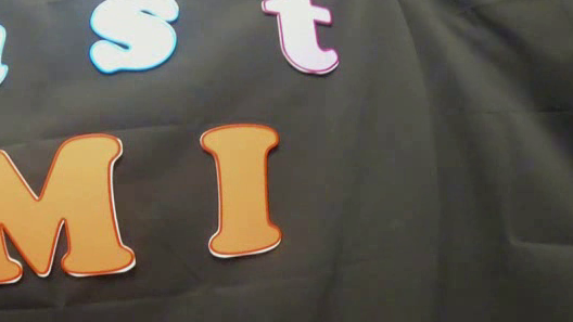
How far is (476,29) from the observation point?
0.948 meters

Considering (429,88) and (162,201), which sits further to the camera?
(429,88)

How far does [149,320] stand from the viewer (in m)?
0.603

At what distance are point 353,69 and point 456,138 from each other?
0.366 meters

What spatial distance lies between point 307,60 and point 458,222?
2.115 feet

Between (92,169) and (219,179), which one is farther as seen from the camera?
(219,179)

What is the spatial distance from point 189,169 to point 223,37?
37.8cm

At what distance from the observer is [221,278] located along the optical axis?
687mm

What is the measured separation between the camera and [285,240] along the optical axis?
76.4cm

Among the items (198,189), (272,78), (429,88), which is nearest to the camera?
(198,189)

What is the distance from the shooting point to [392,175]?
2.992 feet

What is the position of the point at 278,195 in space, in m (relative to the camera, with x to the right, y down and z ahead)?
(-0.018, 0.088, 0.771)

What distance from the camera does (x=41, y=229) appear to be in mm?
533

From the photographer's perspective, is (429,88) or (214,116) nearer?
(214,116)

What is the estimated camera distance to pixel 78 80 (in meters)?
0.617

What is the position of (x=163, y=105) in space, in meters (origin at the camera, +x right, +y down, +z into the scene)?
(-0.247, -0.140, 0.688)

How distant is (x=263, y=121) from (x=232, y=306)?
47.5 centimetres

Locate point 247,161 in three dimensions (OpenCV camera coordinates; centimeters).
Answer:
(-8.2, -0.1, 74.9)

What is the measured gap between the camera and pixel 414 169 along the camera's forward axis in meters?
0.950

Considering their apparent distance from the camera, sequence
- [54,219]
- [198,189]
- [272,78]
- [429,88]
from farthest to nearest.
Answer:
[429,88] > [272,78] > [198,189] > [54,219]

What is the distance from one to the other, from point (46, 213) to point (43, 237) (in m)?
0.056

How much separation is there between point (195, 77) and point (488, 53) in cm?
88.9

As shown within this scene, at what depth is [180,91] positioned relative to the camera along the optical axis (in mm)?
709
